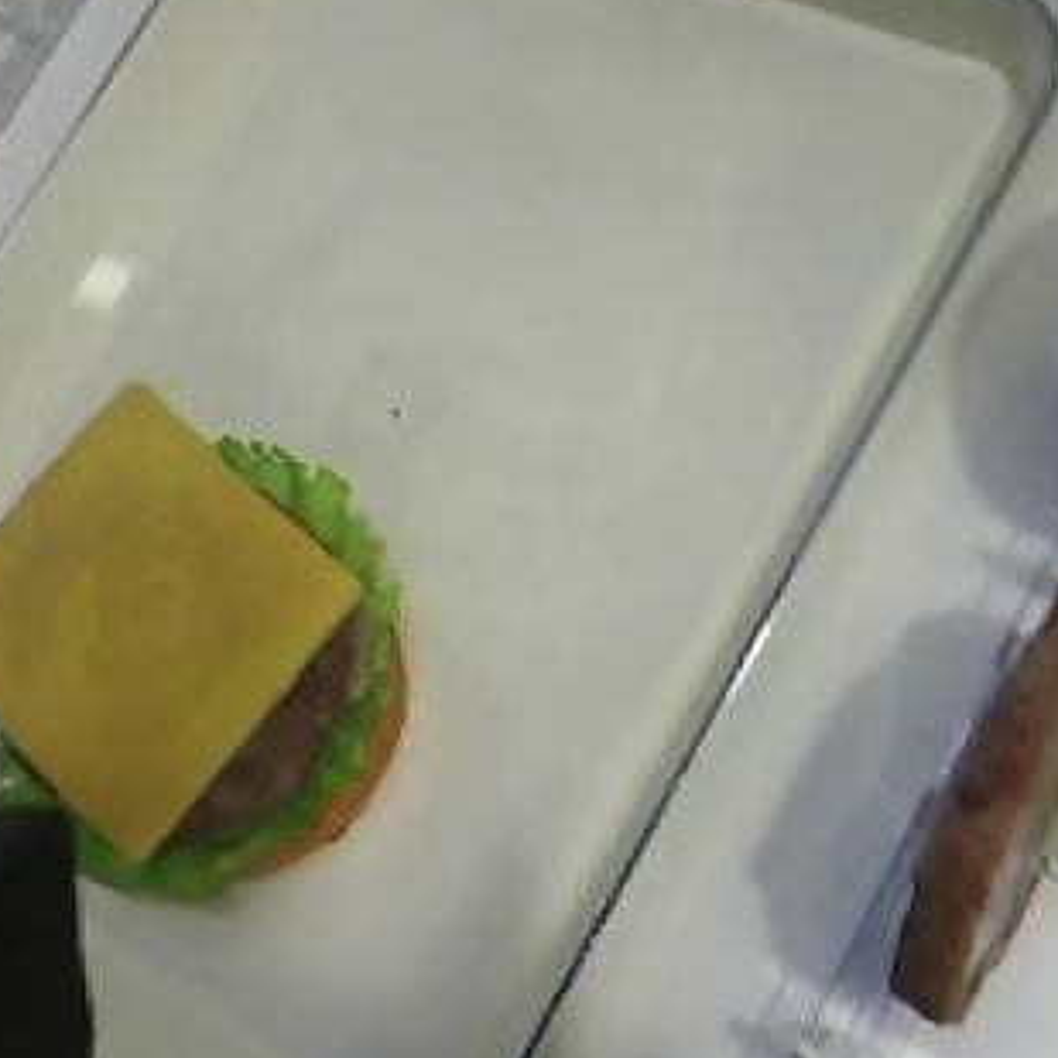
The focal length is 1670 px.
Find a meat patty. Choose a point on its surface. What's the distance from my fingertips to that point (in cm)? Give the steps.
Where the fingertips would meet: pixel (609, 900), depth ≈ 12.2 cm
Meat patty: pixel (275, 761), depth ≈ 38.9 cm
Ahead = object depth - fingertip depth = 38.9 - 12.2 = 26.7 cm
Right of the fingertips ≈ -7.9 cm
Down from the fingertips ≈ 2.2 cm
Straight-line distance = √(ahead² + right² + down²) = √(26.7² + (-7.9)² + 2.2²) = 27.9 cm
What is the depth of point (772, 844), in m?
0.389
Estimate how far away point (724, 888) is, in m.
0.389
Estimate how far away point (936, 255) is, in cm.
42.3
